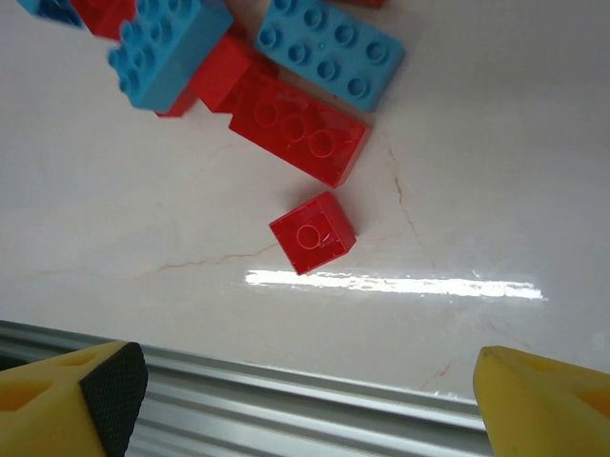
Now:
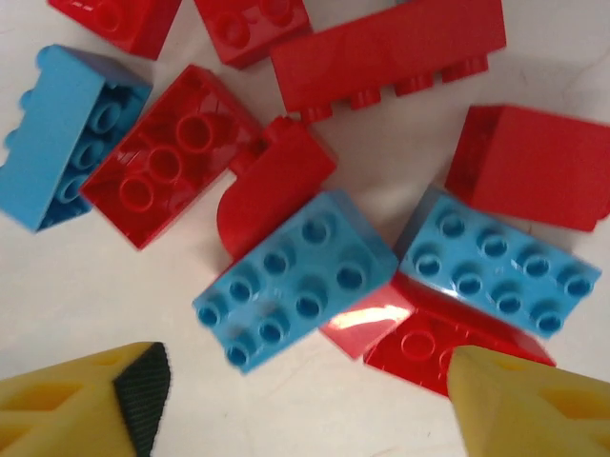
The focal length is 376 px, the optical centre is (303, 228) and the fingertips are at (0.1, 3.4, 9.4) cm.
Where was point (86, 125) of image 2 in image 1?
out of view
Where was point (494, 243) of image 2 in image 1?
[318, 19]
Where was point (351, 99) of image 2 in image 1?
out of view
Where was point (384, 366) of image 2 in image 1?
[242, 131]
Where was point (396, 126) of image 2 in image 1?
out of view
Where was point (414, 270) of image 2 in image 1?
[262, 46]
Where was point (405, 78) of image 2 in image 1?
out of view
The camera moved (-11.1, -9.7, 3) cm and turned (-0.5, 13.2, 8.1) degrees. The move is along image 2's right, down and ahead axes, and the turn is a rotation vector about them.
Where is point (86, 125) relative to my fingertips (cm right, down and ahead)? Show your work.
Match in image 1: out of view, so can't triangulate
Depth by eye ≈ 12.3 cm
Right of the camera = (x - centre x) · depth / focal length = (86 - 303) · 12.3 / 376 = -7.1 cm
Down from the camera = (y - centre y) · depth / focal length = (125 - 228) · 12.3 / 376 = -3.4 cm
From the fingertips = (right, down, depth) - fingertips = (-7.1, -3.4, 12.3) - (0.1, 3.4, 9.4) = (-7.2, -6.8, 2.9) cm
Between the fingers? no
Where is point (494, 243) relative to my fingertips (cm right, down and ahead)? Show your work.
Match in image 1: (318, 19)
Lens distortion: small
Without the rotation = (318, 19) rotated by (0.5, -13.2, -8.1) degrees = (199, 15)
Parallax in x = 199 - 494 = -295 px
Pixels from centre = 199 - 303 = -104 px
Depth = (focal length · move right - pixels from centre · move ahead) / parallax = (376 · (-11.1) - (-104) · 3) / (-295) = (-4173.6 - (-312)) / (-295) = -3861.6 / (-295) = 13.1 cm
Right of the camera = (x - centre x) · depth / focal length = (494 - 303) · 13.1 / 376 = 6.7 cm
Down from the camera = (y - centre y) · depth / focal length = (243 - 228) · 13.1 / 376 = 0.5 cm
From the fingertips = (right, down, depth) - fingertips = (6.7, 0.5, 13.1) - (0.1, 3.4, 9.4) = (6.6, -2.9, 3.7) cm
Between the fingers? no
